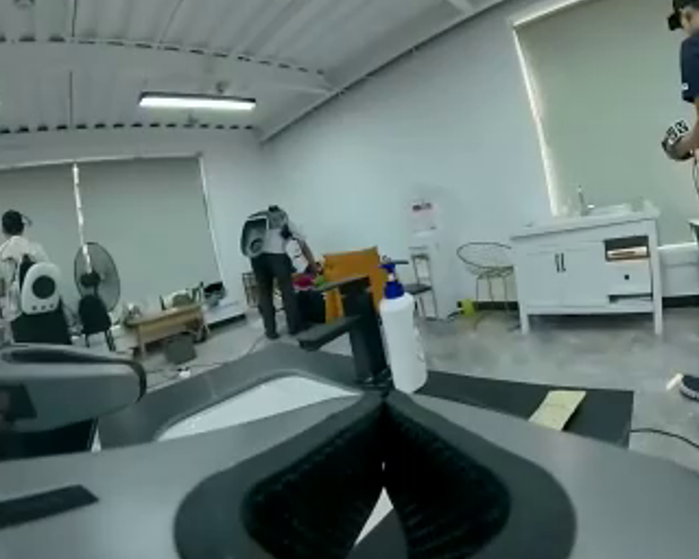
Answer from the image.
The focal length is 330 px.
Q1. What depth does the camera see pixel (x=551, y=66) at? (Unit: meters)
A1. approx. 2.069 meters

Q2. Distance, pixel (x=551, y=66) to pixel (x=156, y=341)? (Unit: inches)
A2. approx. 205.2 inches

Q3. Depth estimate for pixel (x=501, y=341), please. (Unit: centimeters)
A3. approx. 229.8 centimeters

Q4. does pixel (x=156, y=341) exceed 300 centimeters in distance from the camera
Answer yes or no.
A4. yes

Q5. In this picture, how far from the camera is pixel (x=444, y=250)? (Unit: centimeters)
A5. approx. 319.4 centimeters

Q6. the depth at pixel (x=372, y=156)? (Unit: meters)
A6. approx. 3.538 meters

